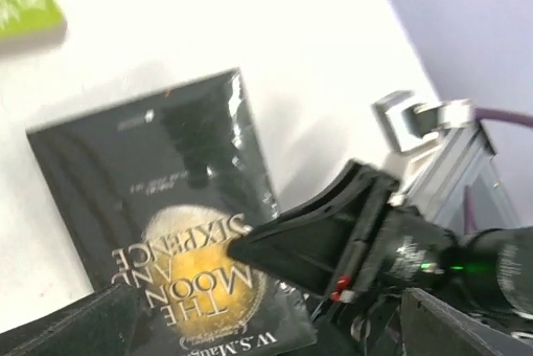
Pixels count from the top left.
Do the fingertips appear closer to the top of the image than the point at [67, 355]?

Yes.

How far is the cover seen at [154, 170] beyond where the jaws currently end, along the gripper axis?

About 15.8 cm.

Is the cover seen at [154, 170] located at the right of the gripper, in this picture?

No

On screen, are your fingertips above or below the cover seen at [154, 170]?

Below.

